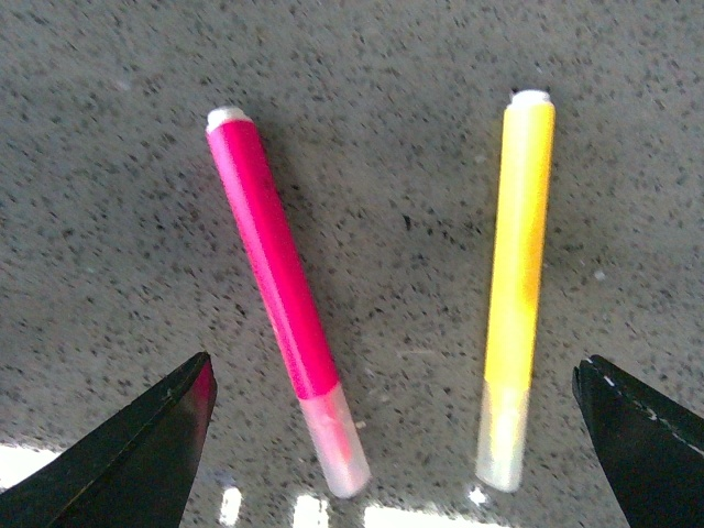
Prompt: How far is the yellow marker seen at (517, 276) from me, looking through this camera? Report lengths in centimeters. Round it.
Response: Maybe 14 cm.

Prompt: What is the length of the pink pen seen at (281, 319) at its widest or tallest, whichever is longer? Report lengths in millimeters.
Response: Somewhere around 136 mm.

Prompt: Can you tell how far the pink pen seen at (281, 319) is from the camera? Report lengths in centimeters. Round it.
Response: Maybe 14 cm.

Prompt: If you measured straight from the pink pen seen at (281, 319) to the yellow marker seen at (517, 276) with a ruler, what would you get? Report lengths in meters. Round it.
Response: 0.08 m

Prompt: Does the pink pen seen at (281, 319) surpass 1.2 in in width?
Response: No.

